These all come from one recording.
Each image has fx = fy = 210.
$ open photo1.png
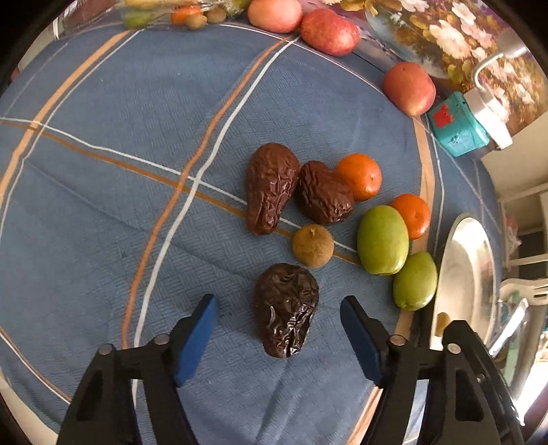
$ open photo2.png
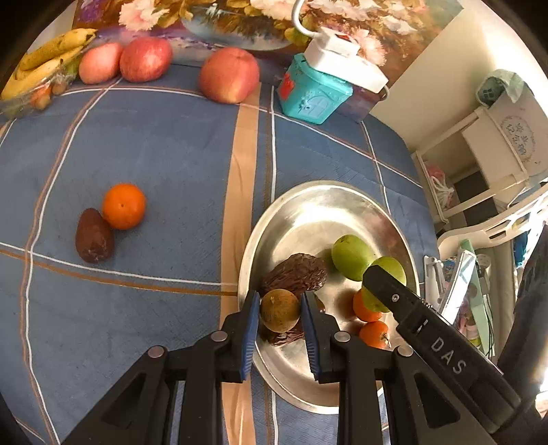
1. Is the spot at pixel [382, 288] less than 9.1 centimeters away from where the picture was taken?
No
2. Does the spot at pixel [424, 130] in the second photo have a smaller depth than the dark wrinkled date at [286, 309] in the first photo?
No
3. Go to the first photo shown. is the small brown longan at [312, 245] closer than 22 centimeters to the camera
Yes
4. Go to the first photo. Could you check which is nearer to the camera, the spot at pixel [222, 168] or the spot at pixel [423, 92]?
The spot at pixel [222, 168]
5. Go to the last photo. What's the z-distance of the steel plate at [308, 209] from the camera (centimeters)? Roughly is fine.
About 20 centimeters
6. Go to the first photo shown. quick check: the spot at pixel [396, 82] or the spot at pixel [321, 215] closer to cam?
The spot at pixel [321, 215]
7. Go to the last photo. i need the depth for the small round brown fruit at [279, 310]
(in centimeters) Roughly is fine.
About 11 centimeters
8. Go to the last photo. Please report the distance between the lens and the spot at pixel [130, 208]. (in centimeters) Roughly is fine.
About 12 centimeters
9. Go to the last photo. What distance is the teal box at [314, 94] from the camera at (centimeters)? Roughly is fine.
About 22 centimeters
